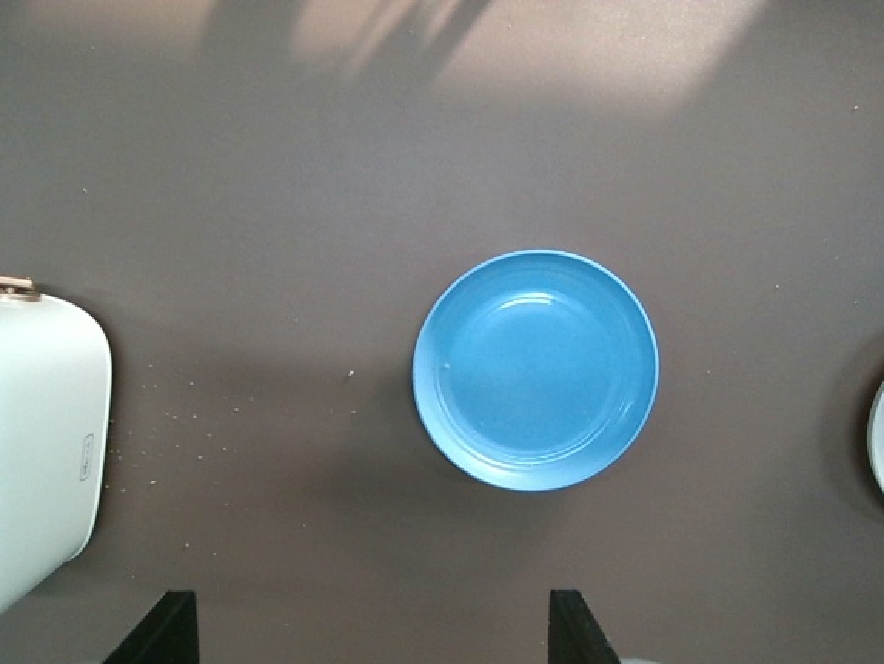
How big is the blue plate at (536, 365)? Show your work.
Actual size ~ 19.8 cm
Opposite edges: (413, 371), (658, 371)
Size in pixels = 658 - 413 = 245 px
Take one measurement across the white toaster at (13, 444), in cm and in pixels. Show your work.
Actual size ~ 23.4 cm
Opposite edges: (13, 278), (13, 601)
Size in pixels = 601 - 278 = 323 px
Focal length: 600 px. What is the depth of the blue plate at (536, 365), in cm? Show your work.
Depth = focal length * actual size / size in pixels = 600 * 19.8 / 245 = 48.5 cm
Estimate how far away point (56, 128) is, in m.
0.466
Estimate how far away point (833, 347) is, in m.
0.506
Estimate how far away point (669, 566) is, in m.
0.539
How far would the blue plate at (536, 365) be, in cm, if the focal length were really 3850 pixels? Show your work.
Depth = focal length * actual size / size in pixels = 3850 * 19.8 / 245 = 311.1 cm
